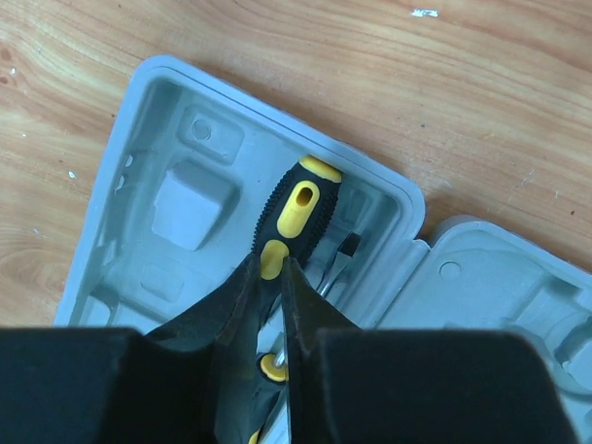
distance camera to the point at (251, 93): 16 cm
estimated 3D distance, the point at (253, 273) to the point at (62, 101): 12 cm
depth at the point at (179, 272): 18 cm
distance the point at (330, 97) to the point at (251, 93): 3 cm
